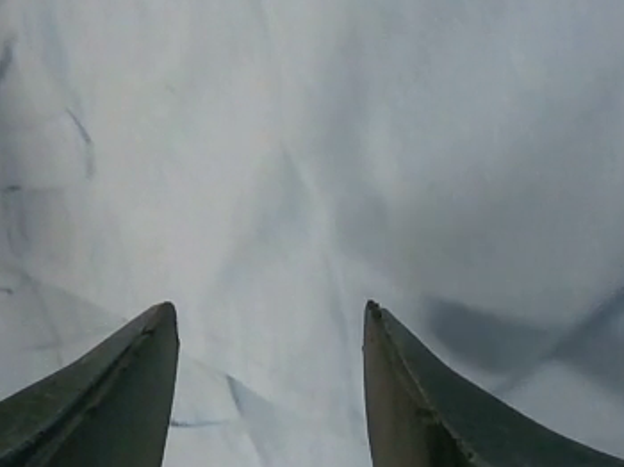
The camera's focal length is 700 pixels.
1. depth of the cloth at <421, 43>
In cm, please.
Approximately 15.8 cm
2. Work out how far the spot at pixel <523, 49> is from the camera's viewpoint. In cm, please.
Approximately 14.2 cm
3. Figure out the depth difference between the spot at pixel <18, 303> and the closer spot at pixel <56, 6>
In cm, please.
Approximately 10.1 cm
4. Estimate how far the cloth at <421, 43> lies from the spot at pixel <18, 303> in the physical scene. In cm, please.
Approximately 30.1 cm
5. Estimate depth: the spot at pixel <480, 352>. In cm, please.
Approximately 16.0 cm
